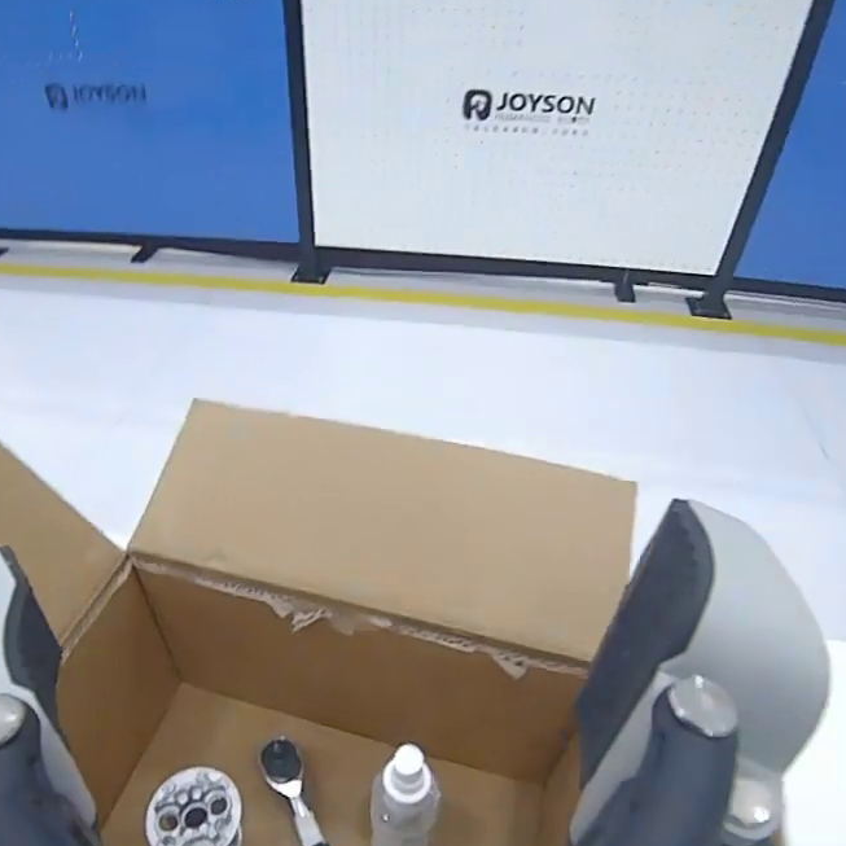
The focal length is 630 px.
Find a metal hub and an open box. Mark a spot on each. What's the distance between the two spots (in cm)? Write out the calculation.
Metal hub: at (189, 819), depth ≈ 38.1 cm
Open box: at (384, 692), depth ≈ 41.1 cm
Offset in the image plane ≈ 13.6 cm
Depth offset = 41.1 - 38.1 = 3.0 cm
Total distance = sqrt(offset in the image plane^2 + depth offset^2) = sqrt(13.6^2 + 3.0^2) = 13.9 cm
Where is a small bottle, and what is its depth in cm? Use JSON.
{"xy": [406, 807], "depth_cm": 34.0}
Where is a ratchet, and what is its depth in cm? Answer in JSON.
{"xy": [306, 819], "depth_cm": 40.7}
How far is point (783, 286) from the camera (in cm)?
207.7
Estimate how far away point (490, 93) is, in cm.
185.4
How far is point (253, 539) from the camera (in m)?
0.389
